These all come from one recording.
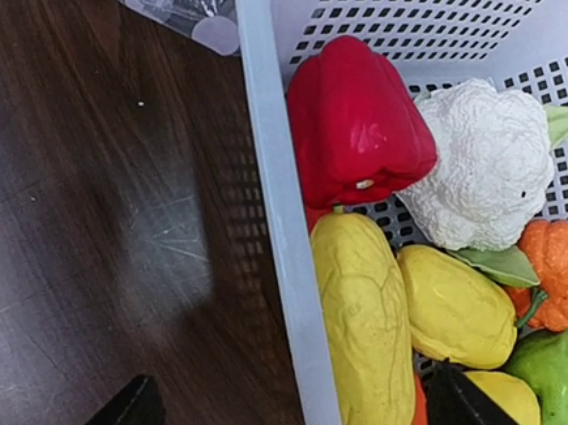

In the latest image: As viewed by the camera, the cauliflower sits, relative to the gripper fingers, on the right.
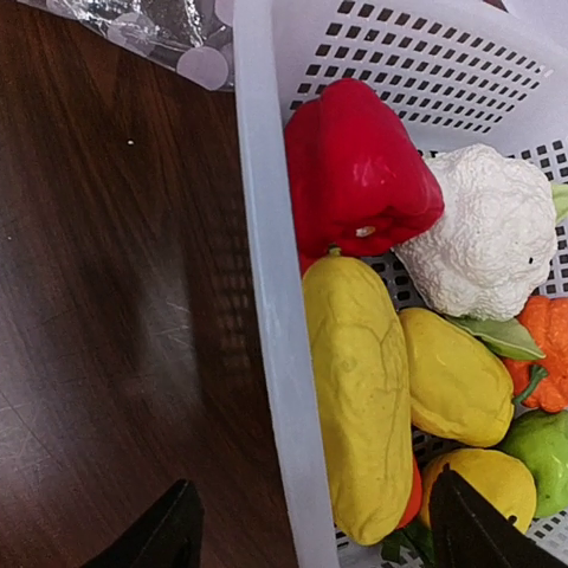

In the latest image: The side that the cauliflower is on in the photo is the right.
